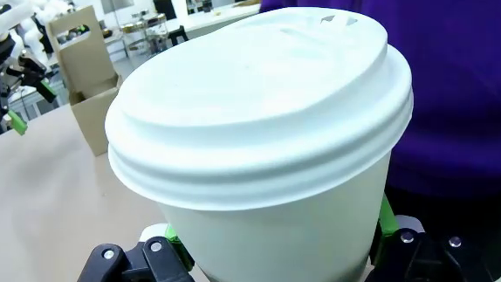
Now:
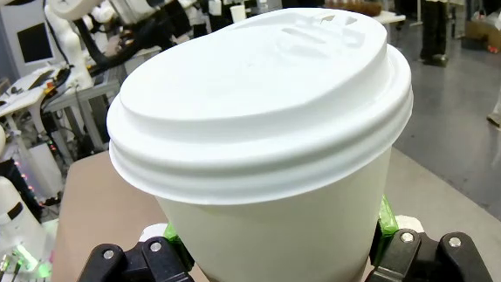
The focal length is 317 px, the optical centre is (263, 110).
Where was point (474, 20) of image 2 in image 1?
hidden
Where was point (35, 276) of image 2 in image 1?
out of view
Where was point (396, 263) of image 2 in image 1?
on the gripper
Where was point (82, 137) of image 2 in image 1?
hidden
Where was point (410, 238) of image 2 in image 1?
on the gripper
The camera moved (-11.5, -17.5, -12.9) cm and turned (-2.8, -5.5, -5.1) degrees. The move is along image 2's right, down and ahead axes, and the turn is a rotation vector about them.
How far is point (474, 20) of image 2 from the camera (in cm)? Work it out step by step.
In image 1: hidden, so can't triangulate
Estimated depth: about 372.3 cm
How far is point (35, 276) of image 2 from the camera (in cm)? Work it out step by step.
In image 1: out of view, so can't triangulate
Estimated depth: about 60.6 cm
